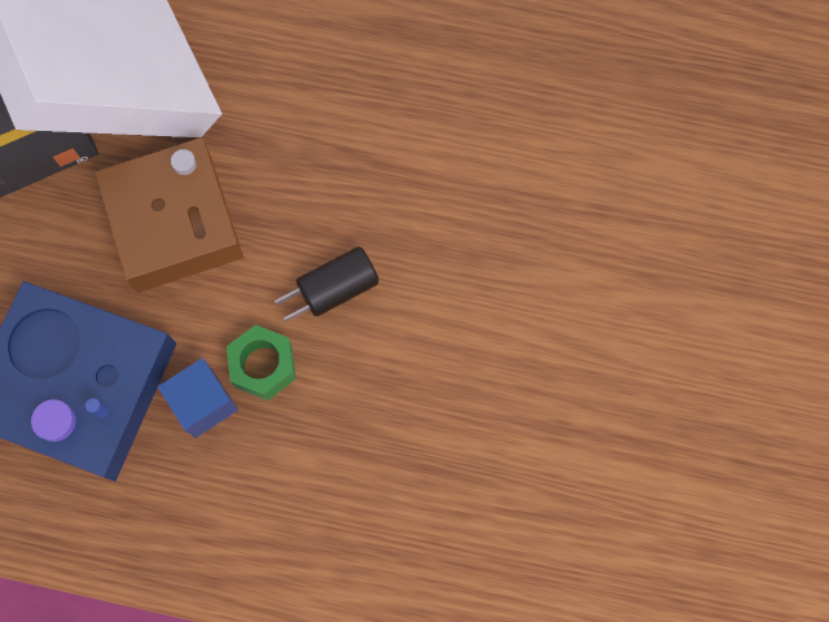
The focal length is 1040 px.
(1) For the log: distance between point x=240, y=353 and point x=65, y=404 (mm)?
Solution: 107
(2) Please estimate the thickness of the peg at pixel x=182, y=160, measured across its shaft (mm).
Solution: 15
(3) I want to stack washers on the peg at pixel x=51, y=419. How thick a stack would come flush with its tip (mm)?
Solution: 8
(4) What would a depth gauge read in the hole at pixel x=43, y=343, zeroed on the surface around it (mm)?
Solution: 5
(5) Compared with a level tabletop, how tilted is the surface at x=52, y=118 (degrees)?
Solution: 90
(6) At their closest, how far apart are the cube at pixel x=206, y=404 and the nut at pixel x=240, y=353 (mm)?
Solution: 6
